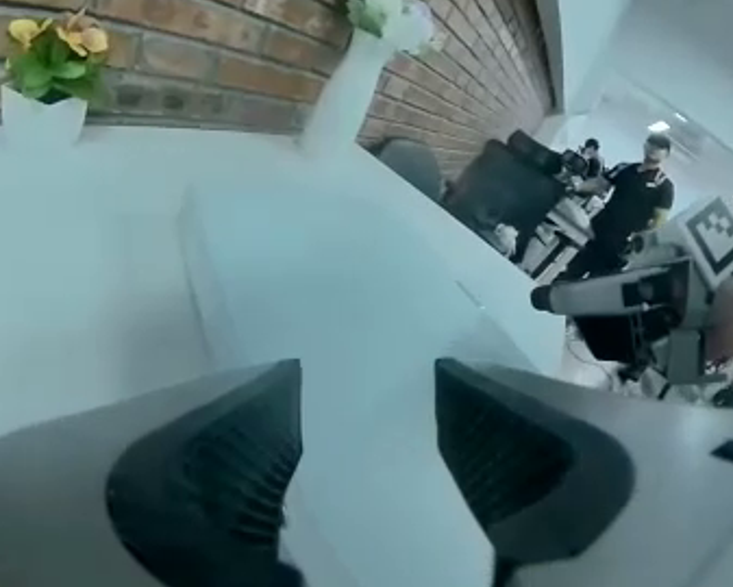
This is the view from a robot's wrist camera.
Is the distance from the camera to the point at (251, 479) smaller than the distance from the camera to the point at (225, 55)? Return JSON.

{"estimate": true}

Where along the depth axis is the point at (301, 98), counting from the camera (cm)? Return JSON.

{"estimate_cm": 53.3}

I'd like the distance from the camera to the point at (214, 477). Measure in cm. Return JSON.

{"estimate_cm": 8.2}

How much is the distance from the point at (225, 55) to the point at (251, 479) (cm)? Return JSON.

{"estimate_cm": 50.2}

